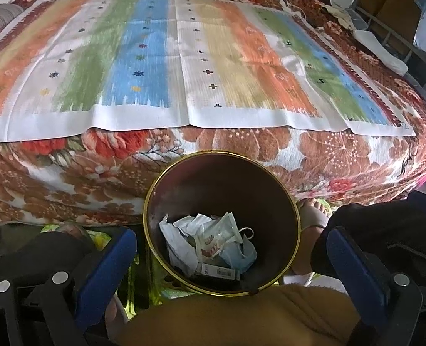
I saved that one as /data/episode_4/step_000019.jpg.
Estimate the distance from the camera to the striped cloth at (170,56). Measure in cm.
About 47.8 cm from the camera.
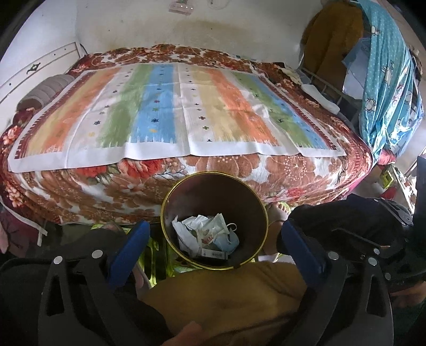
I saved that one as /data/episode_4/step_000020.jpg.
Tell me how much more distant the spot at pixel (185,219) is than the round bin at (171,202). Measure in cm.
The gap is 14.0 cm.
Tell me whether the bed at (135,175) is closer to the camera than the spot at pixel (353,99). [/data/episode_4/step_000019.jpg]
yes
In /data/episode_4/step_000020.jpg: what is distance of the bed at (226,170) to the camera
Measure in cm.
Its depth is about 42.6 cm.
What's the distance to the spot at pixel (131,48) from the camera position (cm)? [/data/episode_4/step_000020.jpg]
90.5 cm from the camera.
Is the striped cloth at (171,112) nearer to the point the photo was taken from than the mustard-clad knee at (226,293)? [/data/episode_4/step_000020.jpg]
no
